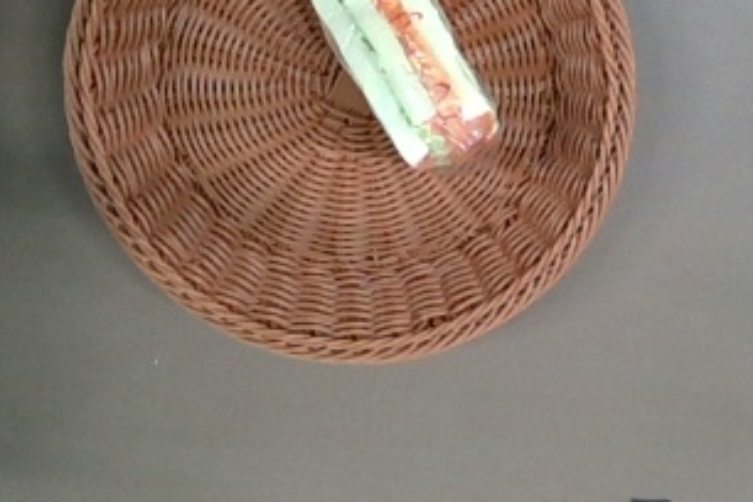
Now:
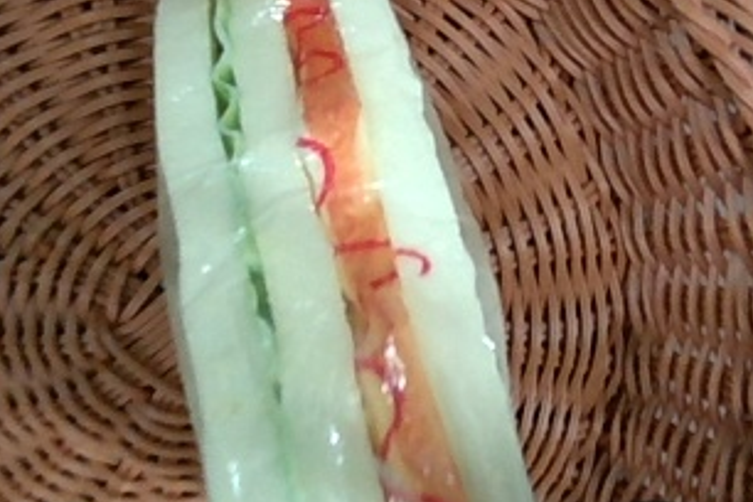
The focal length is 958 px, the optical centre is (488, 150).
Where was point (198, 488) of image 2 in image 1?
[381, 158]
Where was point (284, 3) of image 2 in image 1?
out of view
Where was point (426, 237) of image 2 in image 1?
[415, 6]
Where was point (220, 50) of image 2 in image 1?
out of view
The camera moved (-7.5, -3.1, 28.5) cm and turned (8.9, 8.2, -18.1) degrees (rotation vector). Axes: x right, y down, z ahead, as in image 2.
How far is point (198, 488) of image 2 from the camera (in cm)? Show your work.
In image 1: (381, 158)
Lens distortion: small
With the camera's turn undone = (381, 158) rotated by (-8.9, -8.2, 18.1) degrees = (218, 251)
Parallax in y = 251 − 488 = -237 px
Pixels from centre = 251 − 150 = 101 px
Depth = (focal length × move down − pixels from centre × move ahead) ÷ parallax = (958 × (-3.1) − 101 × 28.5) ÷ (-237) = (-2969.8 − 2878.5) ÷ (-237) = -5848.3 ÷ (-237) = 24.7 cm
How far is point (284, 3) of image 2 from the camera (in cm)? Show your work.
In image 1: out of view, so can't triangulate
Depth ≈ 18.3 cm
